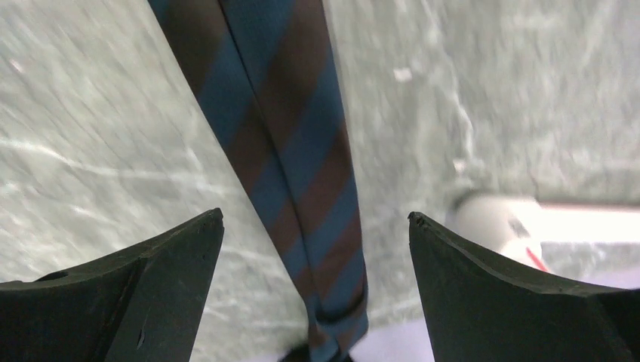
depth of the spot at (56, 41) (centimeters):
11.7
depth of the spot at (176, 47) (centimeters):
12.3
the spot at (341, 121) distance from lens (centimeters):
15.6
